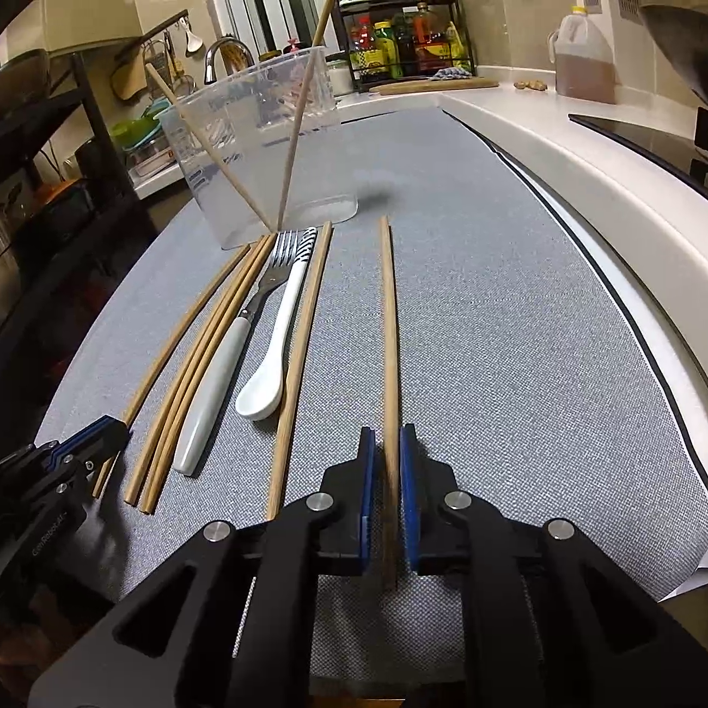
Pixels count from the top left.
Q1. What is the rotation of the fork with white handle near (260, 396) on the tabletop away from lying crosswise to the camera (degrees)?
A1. 87

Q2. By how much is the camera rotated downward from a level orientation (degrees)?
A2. 47

